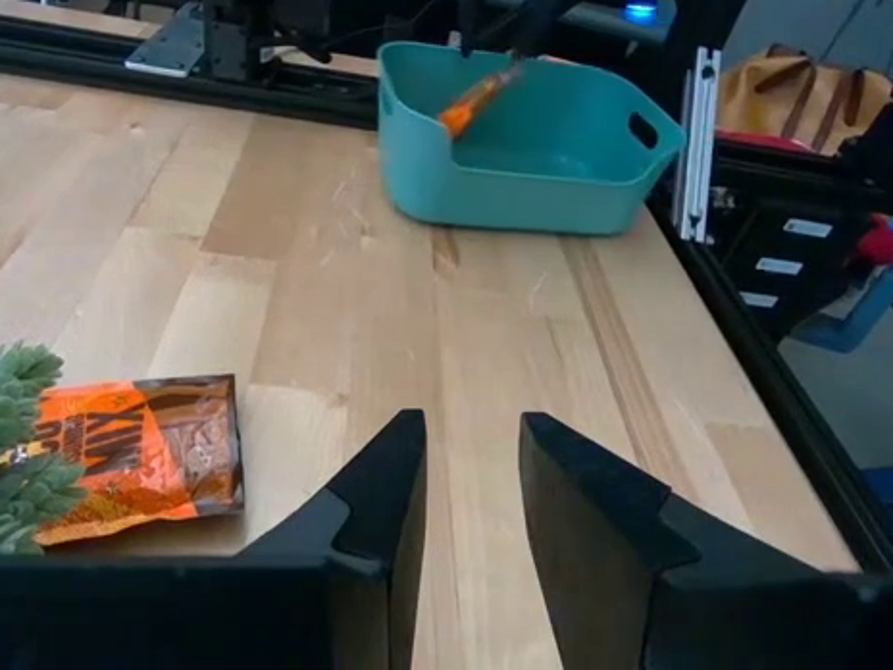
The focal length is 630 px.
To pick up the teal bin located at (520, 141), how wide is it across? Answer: Something like 19.5 centimeters.
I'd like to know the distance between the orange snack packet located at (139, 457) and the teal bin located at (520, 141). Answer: It's about 40.8 centimeters.
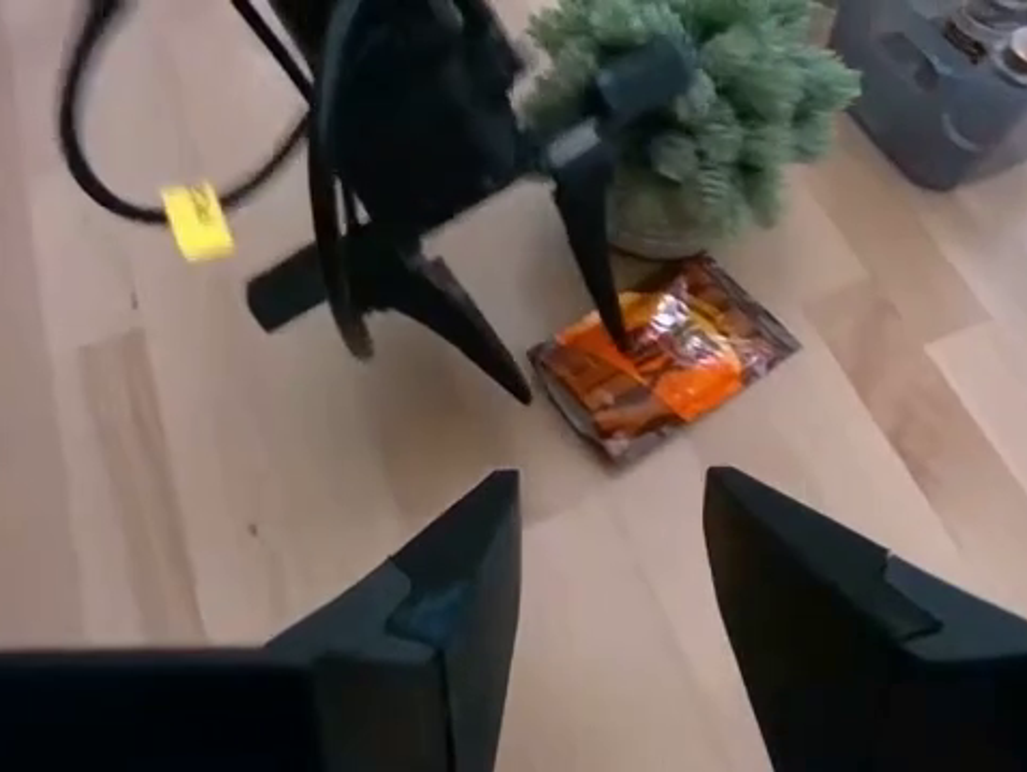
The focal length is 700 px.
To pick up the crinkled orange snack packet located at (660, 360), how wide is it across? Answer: Something like 7.6 centimeters.
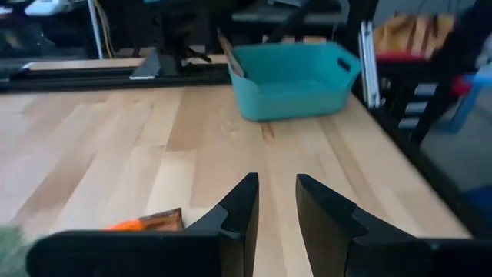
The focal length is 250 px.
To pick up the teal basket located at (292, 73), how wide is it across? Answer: Something like 19.0 centimeters.
